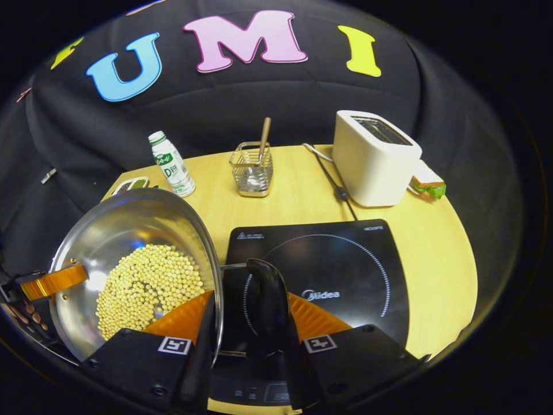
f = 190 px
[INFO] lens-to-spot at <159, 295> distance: 6 inches.
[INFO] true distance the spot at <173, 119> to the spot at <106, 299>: 28 inches.
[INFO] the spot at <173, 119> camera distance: 22 inches.
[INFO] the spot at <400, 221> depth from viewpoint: 14 inches.
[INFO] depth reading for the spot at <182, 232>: 7 inches.
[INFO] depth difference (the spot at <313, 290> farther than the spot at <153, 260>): 2 inches.
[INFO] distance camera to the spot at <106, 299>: 5 inches.
